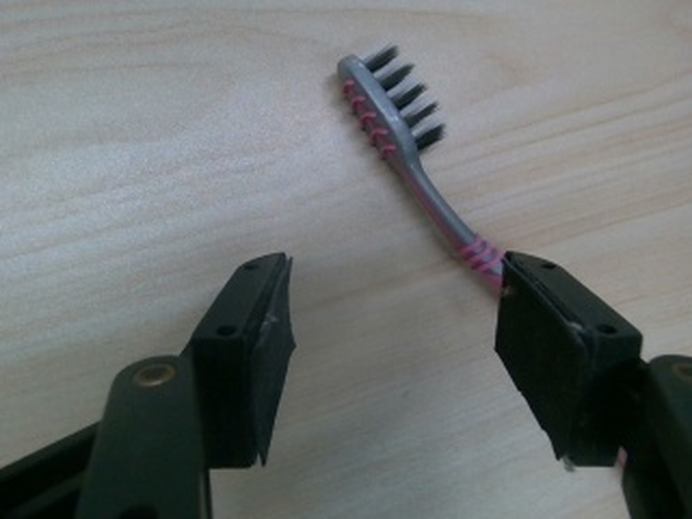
Q1. Is the spot at (35, 217) at a shallower depth than the spot at (442, 184)?
A. Yes
B. No
A1. A

Q2. Determine the distance from the toothbrush at (401, 120) to the spot at (552, 204).
A. 58 mm
B. 102 mm
A2. A

Q3. depth of the toothbrush at (401, 120)
A. 118 mm
B. 199 mm
A3. A

